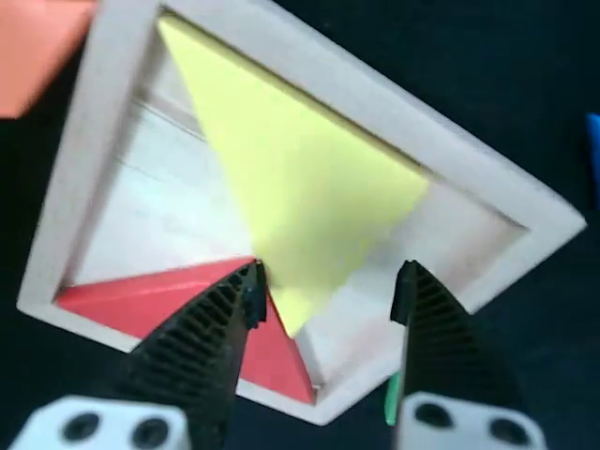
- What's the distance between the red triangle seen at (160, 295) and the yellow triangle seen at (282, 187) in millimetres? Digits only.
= 59
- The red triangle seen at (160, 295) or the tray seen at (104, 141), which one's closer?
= tray
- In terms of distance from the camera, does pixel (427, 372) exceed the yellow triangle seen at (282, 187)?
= No.
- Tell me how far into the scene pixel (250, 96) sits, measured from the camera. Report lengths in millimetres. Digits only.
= 104
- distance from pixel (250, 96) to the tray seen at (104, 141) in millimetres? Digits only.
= 41
